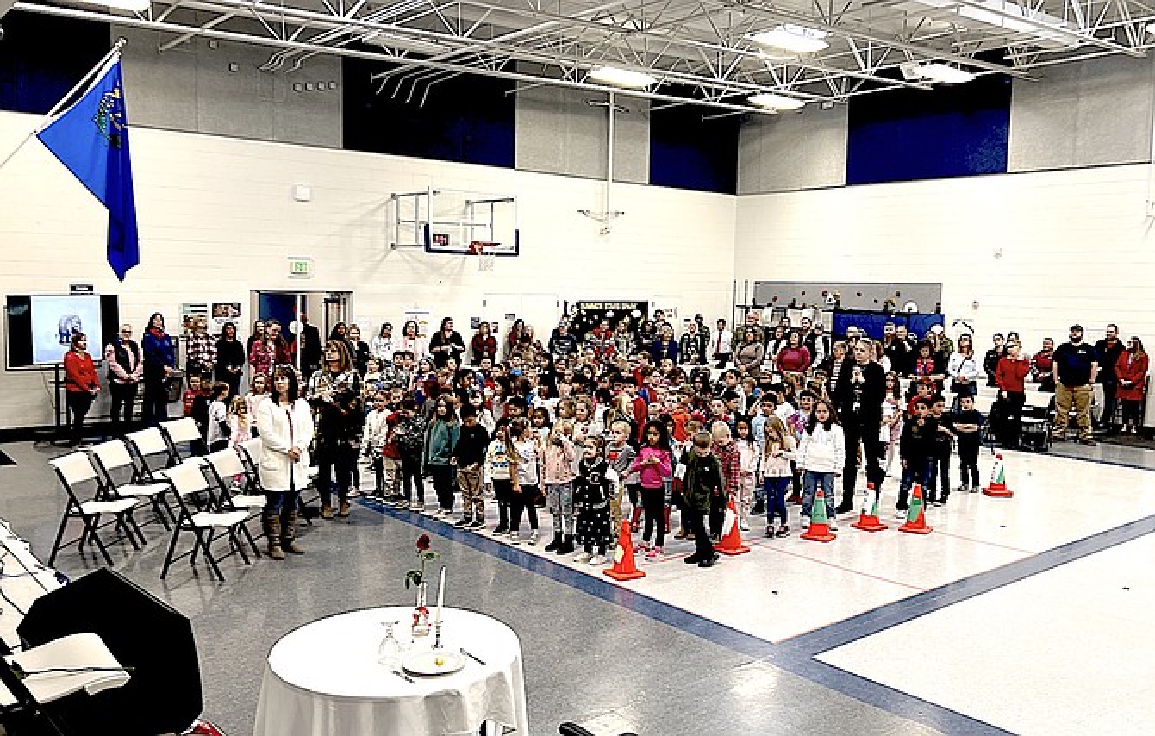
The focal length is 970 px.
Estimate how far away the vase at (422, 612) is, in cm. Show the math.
Endpoints: (423, 580), (420, 636)
Real span ~ 24.5 cm
Apparent span = sqrt((423 - 420)**2 + (636 - 580)**2) = 56 px
Depth = focal length * real span / apparent span = 970 * 24.5 / 56 = 424.4 cm
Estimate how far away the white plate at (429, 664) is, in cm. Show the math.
Endpoints: (401, 666), (465, 659)
Real span ~ 26.0 cm
Apparent span = sqrt((465 - 401)**2 + (666 - 659)**2) = 64 px
Depth = focal length * real span / apparent span = 970 * 26.0 / 64 = 394.1 cm
